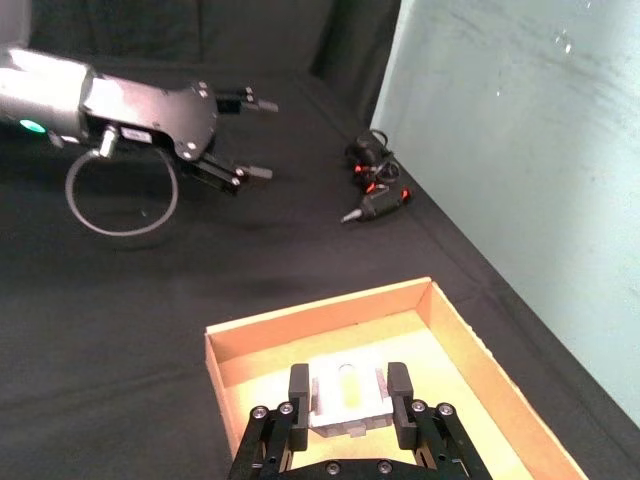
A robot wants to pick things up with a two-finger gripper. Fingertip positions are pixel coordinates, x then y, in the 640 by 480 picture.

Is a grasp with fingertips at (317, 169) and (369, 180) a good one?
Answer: No

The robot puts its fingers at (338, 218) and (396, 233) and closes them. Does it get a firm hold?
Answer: No

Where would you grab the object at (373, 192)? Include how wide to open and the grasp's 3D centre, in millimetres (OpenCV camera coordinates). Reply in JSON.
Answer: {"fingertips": [[346, 172], [412, 187]], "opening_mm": 90, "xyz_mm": [79, -79, 510]}

